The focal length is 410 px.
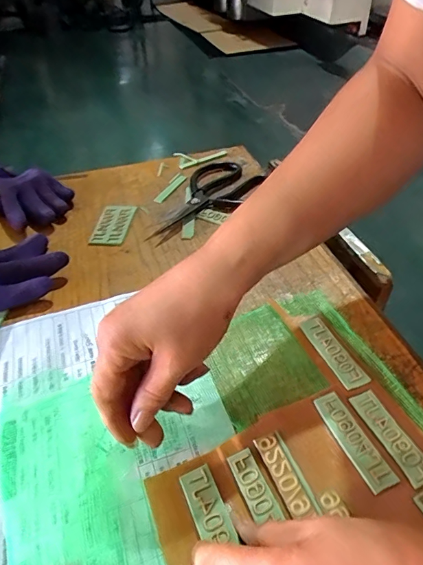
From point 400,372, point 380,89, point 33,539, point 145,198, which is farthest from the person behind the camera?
point 145,198

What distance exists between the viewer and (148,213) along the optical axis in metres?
0.51

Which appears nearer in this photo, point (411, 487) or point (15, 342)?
point (411, 487)

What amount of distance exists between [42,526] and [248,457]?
0.14 meters

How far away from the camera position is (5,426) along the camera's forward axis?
0.30 m

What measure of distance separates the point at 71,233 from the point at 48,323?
5.68 inches

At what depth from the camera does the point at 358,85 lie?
0.30m

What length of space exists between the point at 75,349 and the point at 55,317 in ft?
0.15

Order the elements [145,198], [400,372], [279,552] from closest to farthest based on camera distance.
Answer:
[279,552]
[400,372]
[145,198]

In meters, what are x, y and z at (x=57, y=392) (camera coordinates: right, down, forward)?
(-0.124, 0.088, 0.325)

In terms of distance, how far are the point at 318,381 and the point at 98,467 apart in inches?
7.04

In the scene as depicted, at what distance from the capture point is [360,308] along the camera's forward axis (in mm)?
381

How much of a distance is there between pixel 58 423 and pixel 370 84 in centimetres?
34.0

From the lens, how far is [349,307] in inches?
15.09

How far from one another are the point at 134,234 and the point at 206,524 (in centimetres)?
31.6

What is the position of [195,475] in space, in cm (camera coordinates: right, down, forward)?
(-1.1, 12.9, 27.1)

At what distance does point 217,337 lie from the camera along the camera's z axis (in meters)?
0.24

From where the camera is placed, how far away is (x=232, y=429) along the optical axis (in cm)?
29.6

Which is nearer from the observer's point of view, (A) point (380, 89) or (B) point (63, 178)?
(A) point (380, 89)

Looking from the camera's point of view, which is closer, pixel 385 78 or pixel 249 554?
pixel 249 554

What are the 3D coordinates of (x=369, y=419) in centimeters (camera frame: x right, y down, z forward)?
(11.7, 10.1, 29.9)

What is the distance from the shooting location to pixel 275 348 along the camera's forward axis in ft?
1.16

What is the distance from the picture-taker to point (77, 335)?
368mm
